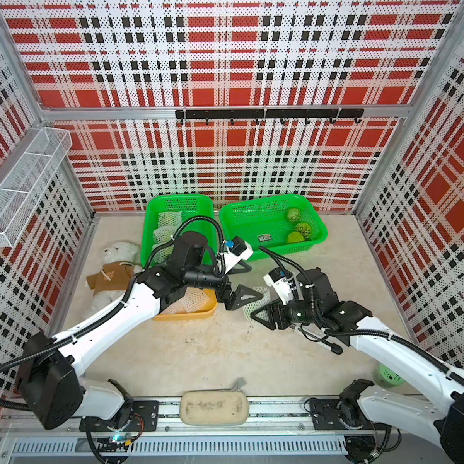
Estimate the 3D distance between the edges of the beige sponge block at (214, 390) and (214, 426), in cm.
8.3
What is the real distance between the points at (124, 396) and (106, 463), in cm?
19.2
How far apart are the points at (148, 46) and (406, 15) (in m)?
0.684
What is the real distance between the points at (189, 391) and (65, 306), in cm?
52.0
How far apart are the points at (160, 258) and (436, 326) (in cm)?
84.9
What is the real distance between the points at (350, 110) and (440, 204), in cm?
39.0
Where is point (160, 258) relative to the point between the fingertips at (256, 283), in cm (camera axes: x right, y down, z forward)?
-22.0, -6.7, -7.6
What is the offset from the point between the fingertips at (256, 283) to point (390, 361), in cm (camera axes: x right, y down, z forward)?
20.7, 10.8, -19.1
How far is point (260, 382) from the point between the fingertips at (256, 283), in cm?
32.2
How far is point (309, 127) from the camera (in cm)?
98.8
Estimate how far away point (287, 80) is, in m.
0.856
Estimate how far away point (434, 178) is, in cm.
85.0
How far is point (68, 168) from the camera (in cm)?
106.5
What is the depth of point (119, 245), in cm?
103.3
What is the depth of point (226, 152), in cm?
106.5
